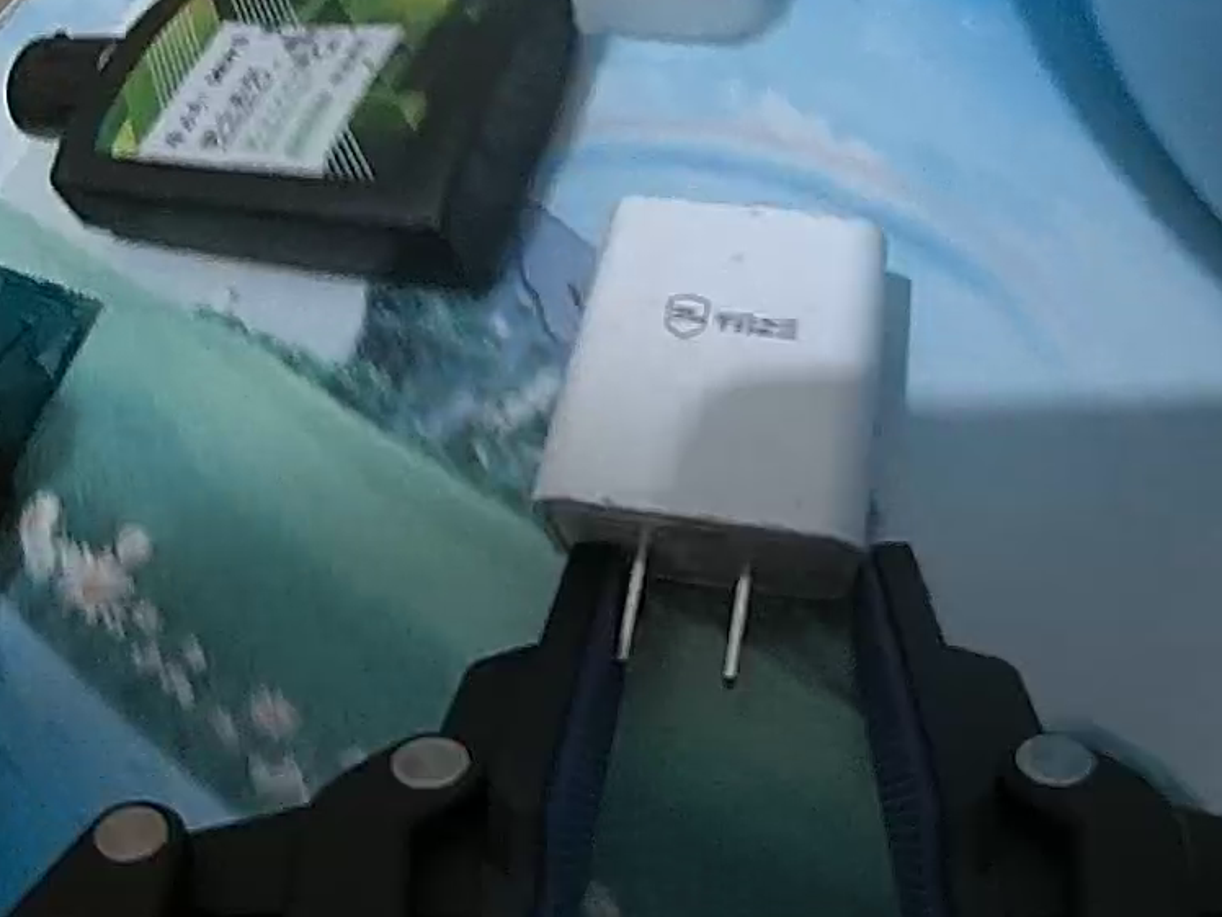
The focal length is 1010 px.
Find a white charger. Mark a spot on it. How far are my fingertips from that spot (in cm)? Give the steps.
Where the fingertips would meet: at (750, 587), depth ≈ 12.9 cm
White charger: at (721, 383), depth ≈ 11.7 cm
Ahead = object depth - fingertip depth = 11.7 - 12.9 = -1.2 cm
Right of the fingertips ≈ -0.4 cm
Down from the fingertips ≈ -2.8 cm
Straight-line distance = √(ahead² + right² + down²) = √((-1.2)² + (-0.4)² + (-2.8)²) = 3.1 cm
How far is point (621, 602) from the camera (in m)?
0.11
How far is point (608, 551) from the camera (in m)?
0.12
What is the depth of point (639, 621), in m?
0.13
